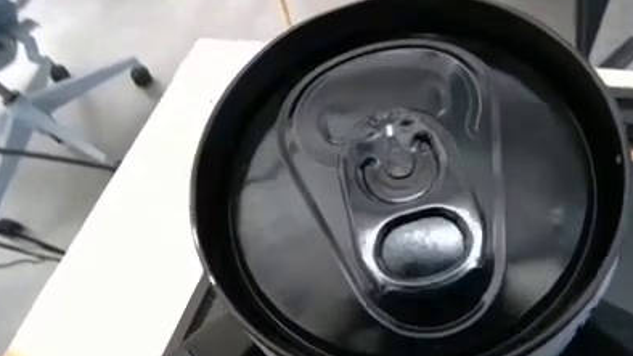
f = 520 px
line length the spot at (x=294, y=167) to the dark-topped can at pixel (x=407, y=188): 1.7 cm
range to the spot at (x=294, y=167): 7.4 cm
the dark-topped can at pixel (x=407, y=188) range from camera: 6.6 cm
3D dist the spot at (x=347, y=92) to the spot at (x=526, y=125): 2.6 cm
spatial distance the spot at (x=71, y=185) to the spot at (x=381, y=249): 178.8 cm
the spot at (x=429, y=68) z distance from camera: 7.7 cm
farther object (the spot at (x=381, y=249) | the spot at (x=71, y=185)): The spot at (x=71, y=185)
